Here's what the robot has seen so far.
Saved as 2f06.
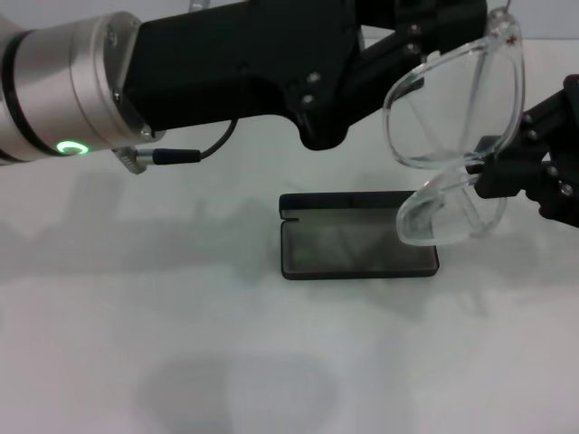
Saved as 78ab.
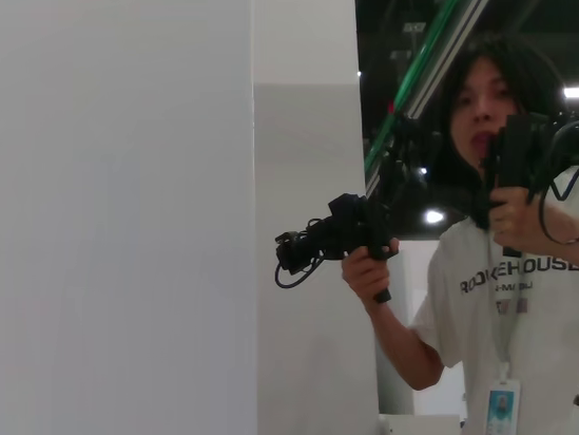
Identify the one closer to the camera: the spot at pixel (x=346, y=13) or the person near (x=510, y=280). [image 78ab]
I'd say the person near (x=510, y=280).

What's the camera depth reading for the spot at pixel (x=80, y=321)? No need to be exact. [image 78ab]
Approximately 30 inches.

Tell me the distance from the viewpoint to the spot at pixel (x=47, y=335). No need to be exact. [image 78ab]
Roughly 30 inches from the viewpoint.

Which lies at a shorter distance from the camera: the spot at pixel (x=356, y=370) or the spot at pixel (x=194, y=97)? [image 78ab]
The spot at pixel (x=194, y=97), by the look of it.

